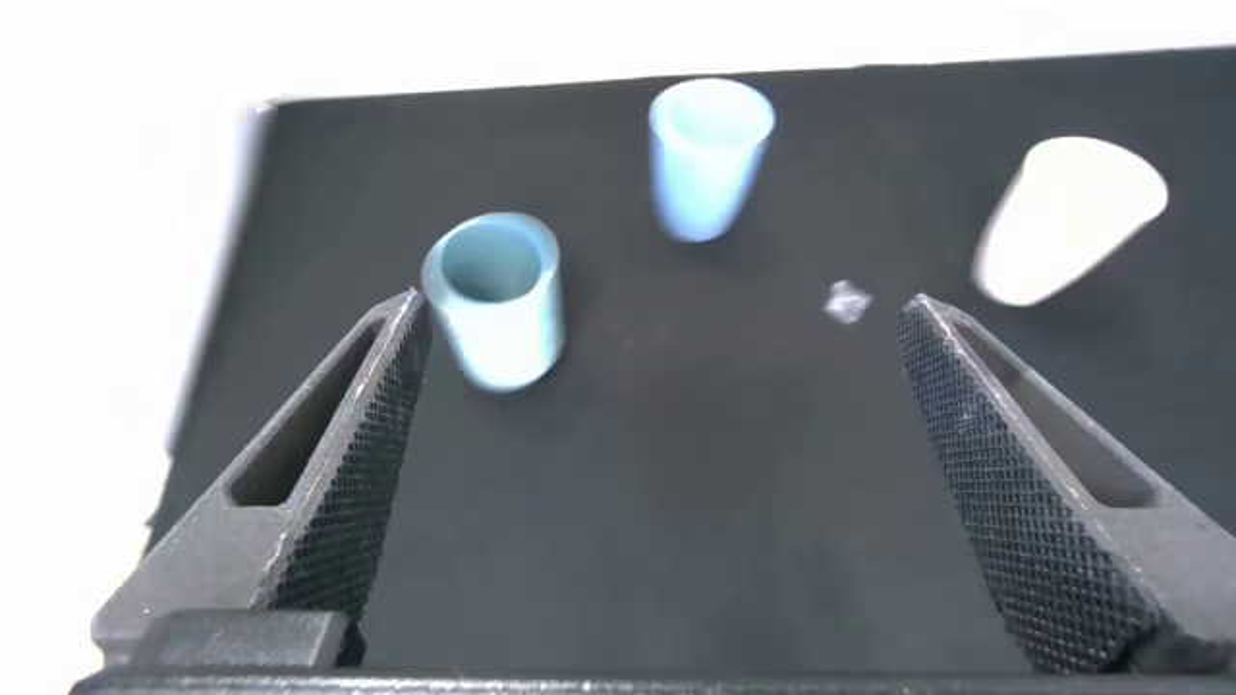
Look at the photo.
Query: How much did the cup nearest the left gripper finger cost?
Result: Can't tell from the photo.
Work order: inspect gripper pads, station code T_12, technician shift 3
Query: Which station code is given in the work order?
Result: T_12
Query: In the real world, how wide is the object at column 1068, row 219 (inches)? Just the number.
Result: 3.2
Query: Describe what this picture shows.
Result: Two gripper fingers with textured inner faces reach over a dark surface holding two pale blue cups, a whitish cup-like object and a small, shiny, crumpled-looking scrap.
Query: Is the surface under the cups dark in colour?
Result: Yes, the surface is dark.
